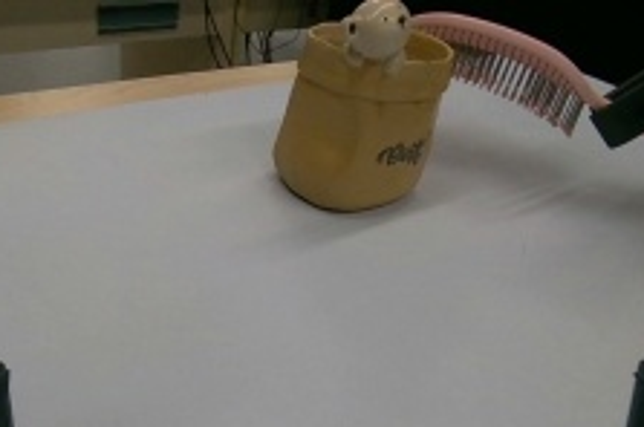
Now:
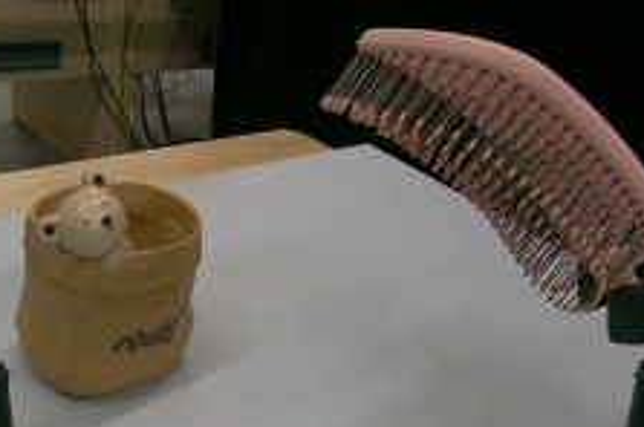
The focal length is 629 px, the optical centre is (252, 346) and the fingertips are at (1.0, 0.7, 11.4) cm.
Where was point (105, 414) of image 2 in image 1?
[358, 225]
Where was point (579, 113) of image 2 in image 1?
out of view
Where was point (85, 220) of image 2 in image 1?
[384, 18]
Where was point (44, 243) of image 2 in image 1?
[331, 53]
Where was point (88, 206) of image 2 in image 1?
[385, 7]
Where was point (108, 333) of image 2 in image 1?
[376, 141]
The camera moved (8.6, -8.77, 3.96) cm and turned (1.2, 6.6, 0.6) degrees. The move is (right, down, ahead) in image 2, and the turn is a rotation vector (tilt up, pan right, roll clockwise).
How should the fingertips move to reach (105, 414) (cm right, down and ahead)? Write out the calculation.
Match in image 1: (358, 225)
Lens distortion: small
Corrected for the turn = (358, 225) rotated by (-1.2, -6.6, -0.6) degrees = (283, 239)
Shift in x = 283 - 105 = 178 px
Pixels from centre = 283 - 252 = 31 px
Depth = (focal length × move right - pixels from centre × move ahead) / shift = (629 × 8.6 - 31 × 3.96) / 178 = (5409.4 - 122.76) / 178 = 5286.64 / 178 = 29.7 cm
Right of the camera = (x - centre x) × depth / focal length = (105 - 252) × 29.7 / 629 = -6.9 cm
Down from the camera = (y - centre y) × depth / focal length = (414 - 346) × 29.7 / 629 = 3.2 cm
From the fingertips = (right, down, depth) - fingertips = (-6.9, 3.2, 29.7) - (1.0, 0.7, 11.4) = (-7.9, 2.5, 18.3) cm
If I closed now, would that point be between the fingertips? no
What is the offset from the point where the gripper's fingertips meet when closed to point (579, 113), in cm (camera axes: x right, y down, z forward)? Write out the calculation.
Match in image 1: out of view, so can't triangulate
Depth by eye ≈ 16.9 cm
Right of the camera = (x - centre x) × depth / focal length = (579 - 252) × 16.9 / 629 = 8.8 cm
Down from the camera = (y - centre y) × depth / focal length = (113 - 346) × 16.9 / 629 = -6.3 cm
From the fingertips = (right, down, depth) - fingertips = (8.8, -6.3, 16.9) - (1.0, 0.7, 11.4) = (7.8, -7.0, 5.5) cm
If I closed now, would that point be between the fingertips? no
